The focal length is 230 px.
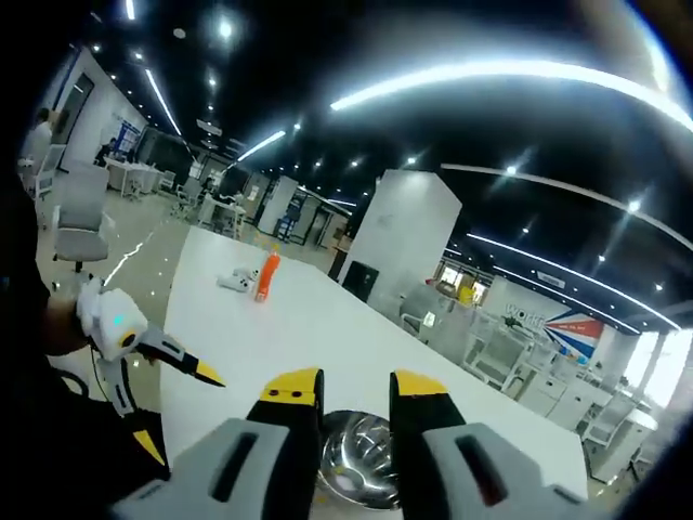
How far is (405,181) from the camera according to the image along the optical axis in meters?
3.36

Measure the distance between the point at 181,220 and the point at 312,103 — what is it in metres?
4.37

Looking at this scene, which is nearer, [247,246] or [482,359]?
[247,246]

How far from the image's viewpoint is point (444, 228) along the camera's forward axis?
3.55m

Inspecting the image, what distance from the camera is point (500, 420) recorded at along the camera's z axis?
544 mm

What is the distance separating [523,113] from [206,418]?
2764 mm

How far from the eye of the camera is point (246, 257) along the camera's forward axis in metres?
1.32

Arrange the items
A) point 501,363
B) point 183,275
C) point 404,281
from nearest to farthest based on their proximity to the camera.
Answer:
point 183,275 < point 501,363 < point 404,281

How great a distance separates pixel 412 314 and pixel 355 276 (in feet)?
3.24

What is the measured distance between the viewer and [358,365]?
680 millimetres

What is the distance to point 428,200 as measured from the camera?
122.77 inches

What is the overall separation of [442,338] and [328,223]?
13.864 feet

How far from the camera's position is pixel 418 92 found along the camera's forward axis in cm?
191.1

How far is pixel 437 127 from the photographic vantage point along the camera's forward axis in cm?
233.4

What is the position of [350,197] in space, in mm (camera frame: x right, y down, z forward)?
(-179, -1547, 5354)

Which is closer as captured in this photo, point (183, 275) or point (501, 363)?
point (183, 275)

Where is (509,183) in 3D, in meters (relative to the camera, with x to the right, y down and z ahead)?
(2.168, -1.121, 2.606)

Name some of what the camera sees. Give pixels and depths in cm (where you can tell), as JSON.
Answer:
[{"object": "orange bottle", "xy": [265, 273], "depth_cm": 80.0}, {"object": "stainless steel bowl", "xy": [363, 466]}]
